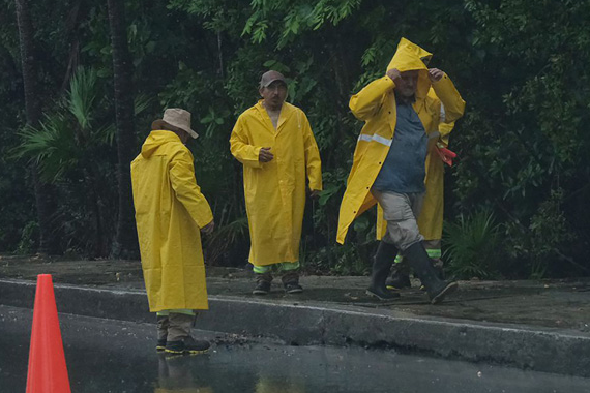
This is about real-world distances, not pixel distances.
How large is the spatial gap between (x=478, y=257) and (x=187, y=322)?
432cm

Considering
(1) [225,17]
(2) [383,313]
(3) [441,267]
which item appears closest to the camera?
(2) [383,313]

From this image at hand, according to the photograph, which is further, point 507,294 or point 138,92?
point 138,92

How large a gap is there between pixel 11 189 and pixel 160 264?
12.1 m

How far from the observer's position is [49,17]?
66.2 ft

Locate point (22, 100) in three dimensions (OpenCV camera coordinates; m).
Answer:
(-4.10, -1.44, 21.37)

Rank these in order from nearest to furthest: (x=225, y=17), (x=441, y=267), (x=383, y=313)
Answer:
1. (x=383, y=313)
2. (x=441, y=267)
3. (x=225, y=17)

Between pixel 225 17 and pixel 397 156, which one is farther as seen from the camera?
pixel 225 17

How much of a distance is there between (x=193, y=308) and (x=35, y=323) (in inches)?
99.0

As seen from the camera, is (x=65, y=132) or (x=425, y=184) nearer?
(x=425, y=184)

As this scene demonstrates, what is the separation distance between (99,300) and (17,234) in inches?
360

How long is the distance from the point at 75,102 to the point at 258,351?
9.02 m

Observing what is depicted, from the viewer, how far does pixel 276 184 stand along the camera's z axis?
39.3ft

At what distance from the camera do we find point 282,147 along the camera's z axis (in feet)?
39.3

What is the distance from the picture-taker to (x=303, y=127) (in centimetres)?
1213

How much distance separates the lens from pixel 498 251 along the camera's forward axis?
13562 millimetres

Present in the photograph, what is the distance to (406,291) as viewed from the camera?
39.0ft

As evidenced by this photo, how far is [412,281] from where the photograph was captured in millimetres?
13149

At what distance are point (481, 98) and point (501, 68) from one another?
1.11ft

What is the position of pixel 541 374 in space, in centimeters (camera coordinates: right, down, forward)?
(146, 106, 856)

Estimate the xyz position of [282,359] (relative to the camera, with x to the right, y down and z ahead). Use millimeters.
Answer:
(-87, 1092, 9596)

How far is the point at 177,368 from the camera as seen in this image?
30.2 feet

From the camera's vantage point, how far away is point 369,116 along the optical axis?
10743 mm
